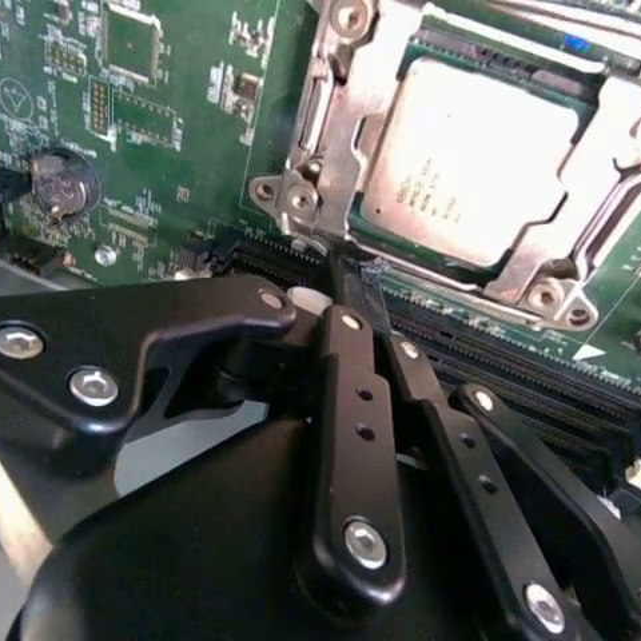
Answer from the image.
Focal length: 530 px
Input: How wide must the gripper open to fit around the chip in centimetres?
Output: 4.4
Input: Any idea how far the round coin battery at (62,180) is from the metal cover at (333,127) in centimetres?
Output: 9.3
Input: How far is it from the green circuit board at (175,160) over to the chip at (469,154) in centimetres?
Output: 8.5
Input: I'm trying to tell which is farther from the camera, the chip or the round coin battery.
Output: round coin battery
